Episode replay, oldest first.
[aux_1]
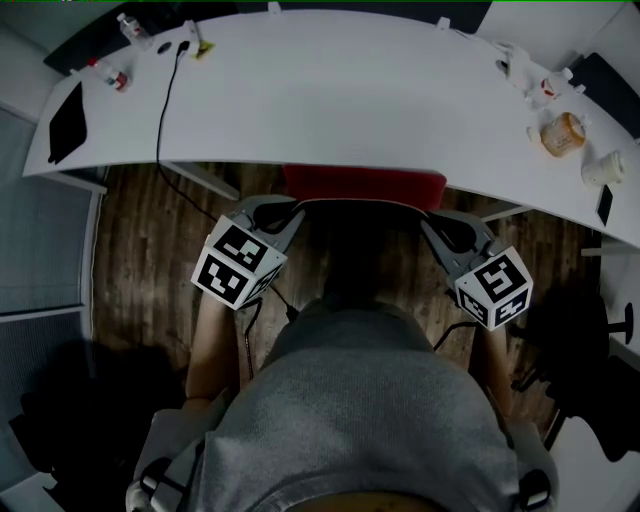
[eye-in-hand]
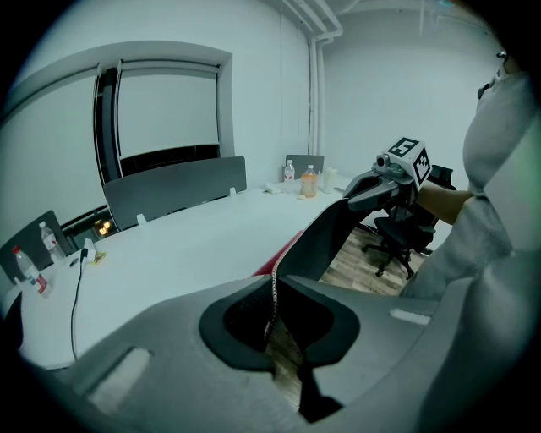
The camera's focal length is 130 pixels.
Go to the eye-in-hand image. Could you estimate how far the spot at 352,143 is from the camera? Approximately 1299 mm.
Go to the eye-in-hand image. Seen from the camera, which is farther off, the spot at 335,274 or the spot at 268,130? The spot at 335,274.
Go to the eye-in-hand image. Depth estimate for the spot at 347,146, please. Approximately 1362 mm.
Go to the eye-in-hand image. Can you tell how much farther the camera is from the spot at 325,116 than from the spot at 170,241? Approximately 975 mm.
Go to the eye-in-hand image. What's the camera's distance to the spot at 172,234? Approximately 430 mm.
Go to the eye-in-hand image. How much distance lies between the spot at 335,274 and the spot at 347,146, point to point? Approximately 1501 mm.
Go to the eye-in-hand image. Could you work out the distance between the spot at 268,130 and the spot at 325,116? Approximately 1053 mm.
